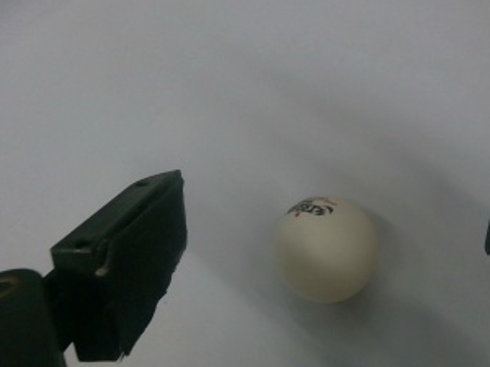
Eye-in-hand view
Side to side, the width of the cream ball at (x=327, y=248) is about 3.7cm.
